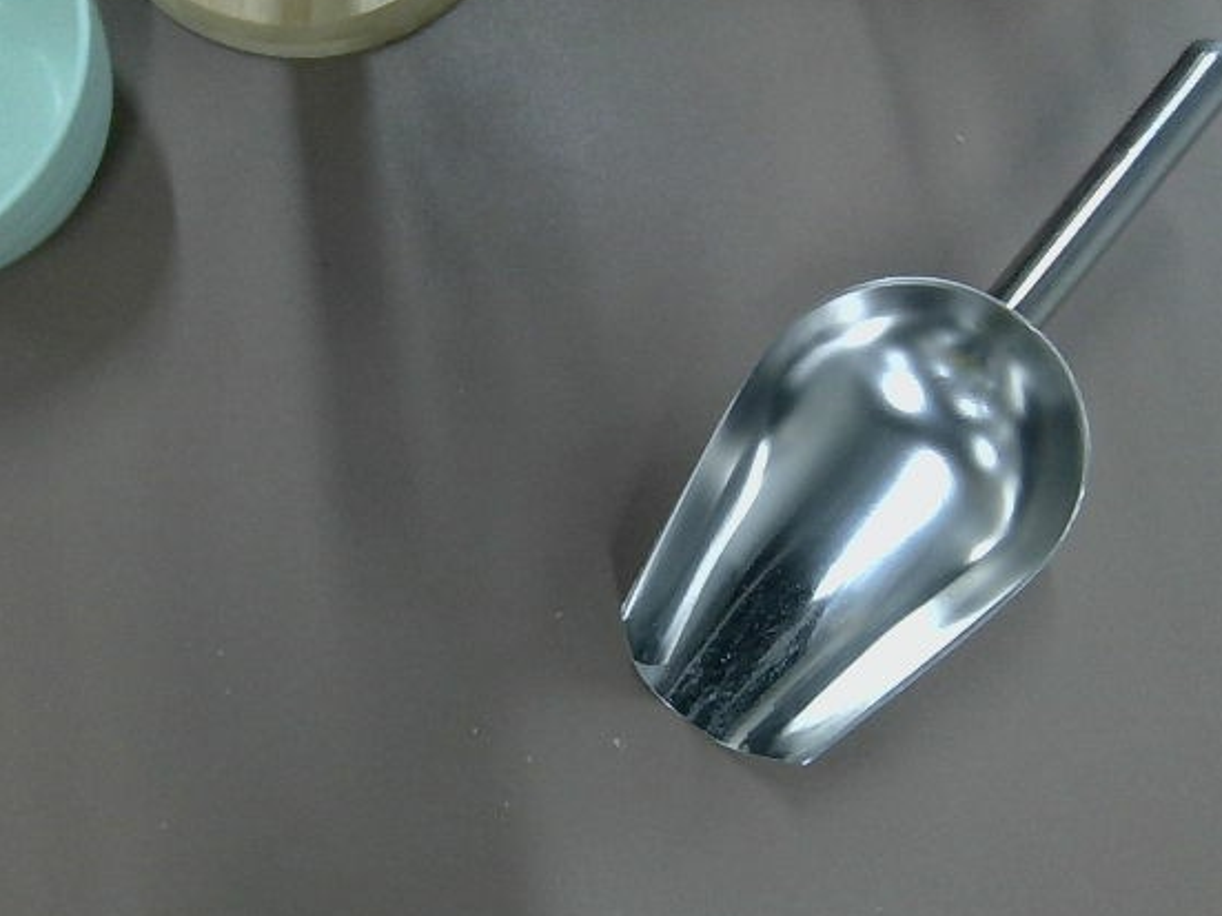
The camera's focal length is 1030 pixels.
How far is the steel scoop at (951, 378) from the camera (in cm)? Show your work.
Real size ~ 8.8 cm
Endpoints: (869, 283), (1072, 518)
Size in the image = sqrt((1072 - 869)**2 + (518 - 283)**2) = 311 px
Depth = focal length * real size / size in the image = 1030 * 8.8 / 311 = 29.1 cm
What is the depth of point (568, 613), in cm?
32.2
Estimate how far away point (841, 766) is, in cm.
31.6
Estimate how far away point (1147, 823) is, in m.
0.313
